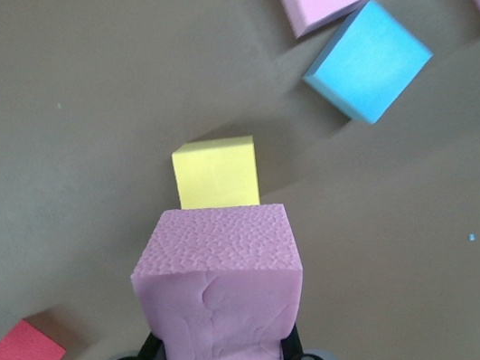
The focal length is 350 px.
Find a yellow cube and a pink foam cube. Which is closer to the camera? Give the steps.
Yellow cube: pixel (215, 171), depth: about 26.8 cm
Pink foam cube: pixel (217, 275), depth: about 12.2 cm
Compare the depths: 12.2 < 26.8
Closer: pink foam cube
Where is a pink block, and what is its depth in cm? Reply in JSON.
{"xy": [312, 5], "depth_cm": 23.9}
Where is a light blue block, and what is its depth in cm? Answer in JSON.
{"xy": [371, 58], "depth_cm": 25.0}
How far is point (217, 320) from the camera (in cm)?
13.1
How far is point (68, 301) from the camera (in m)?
0.375
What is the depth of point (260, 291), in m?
0.125
